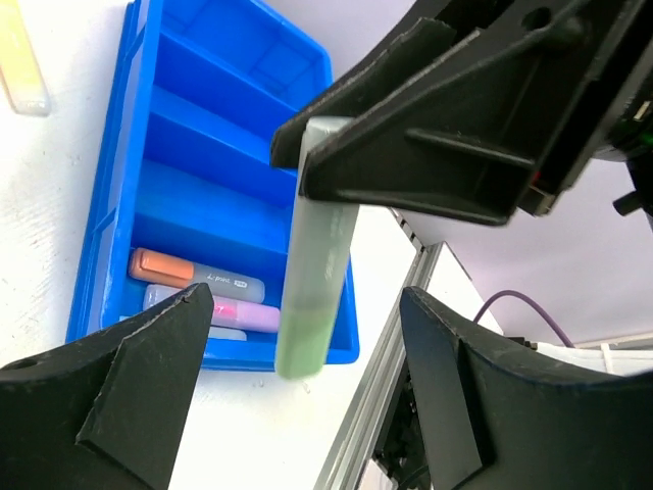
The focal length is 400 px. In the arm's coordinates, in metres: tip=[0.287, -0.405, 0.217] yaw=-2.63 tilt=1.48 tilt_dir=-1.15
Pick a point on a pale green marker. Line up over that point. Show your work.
Pale green marker: at (322, 225)
Spot straight below the gripper: (304, 294)
Error right in the picture ≈ -0.015 m (as if seen from straight overhead; perspective puts the point's pixel right of the landing spot)
Error up in the picture ≈ 0.011 m
Picture right, in the arm's axes = (cos(yaw), sin(yaw)) = (cos(-2.63), sin(-2.63)) = (-0.872, -0.490)
Picture up, in the arm's axes = (-sin(yaw), cos(yaw)) = (0.490, -0.872)
Move = error right · picture right + error up · picture up = -0.015 · (-0.872, -0.490) + 0.011 · (0.490, -0.872) = (0.018, -0.002) m
Target = tip + move = (0.287, -0.405) + (0.018, -0.002) = (0.305, -0.407) m
Length of the move = √(0.018² + (-0.002)²) = 0.018 m
Lined up already (within 0.02 m)? 0.018 < 0.02, so yes
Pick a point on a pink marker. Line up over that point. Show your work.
Pink marker: at (232, 313)
Spot straight below the gripper: (304, 294)
Error right in the picture ≈ 0.072 m (as if seen from straight overhead; perspective puts the point's pixel left of the landing spot)
Error up in the picture ≈ 0.063 m (as if seen from straight overhead; perspective puts the point's pixel below the landing spot)
Picture right, in the arm's axes = (cos(yaw), sin(yaw)) = (cos(-2.63), sin(-2.63)) = (-0.872, -0.490)
Picture up, in the arm's axes = (-sin(yaw), cos(yaw)) = (0.490, -0.872)
Move = error right · picture right + error up · picture up = 0.072 · (-0.872, -0.490) + 0.063 · (0.490, -0.872) = (-0.032, -0.090) m
Target = tip + move = (0.287, -0.405) + (-0.032, -0.090) = (0.255, -0.495) m
Length of the move = √((-0.032)² + (-0.090)²) = 0.096 m
Lined up already (within 0.02 m)? 0.096 ≥ 0.02, so no
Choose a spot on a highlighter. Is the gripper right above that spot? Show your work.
Highlighter: at (150, 265)
Spot straight below the gripper: (304, 294)
Error right in the picture ≈ -0.003 m
Error up in the picture ≈ 0.077 m
Picture right, in the arm's axes = (cos(yaw), sin(yaw)) = (cos(-2.63), sin(-2.63)) = (-0.872, -0.490)
Picture up, in the arm's axes = (-sin(yaw), cos(yaw)) = (0.490, -0.872)
Move = error right · picture right + error up · picture up = -0.003 · (-0.872, -0.490) + 0.077 · (0.490, -0.872) = (0.040, -0.066) m
Target = tip + move = (0.287, -0.405) + (0.040, -0.066) = (0.327, -0.471) m
Length of the move = √(0.040² + (-0.066)²) = 0.077 m
Lined up (within 0.02 m)? 0.077 ≥ 0.02, so no
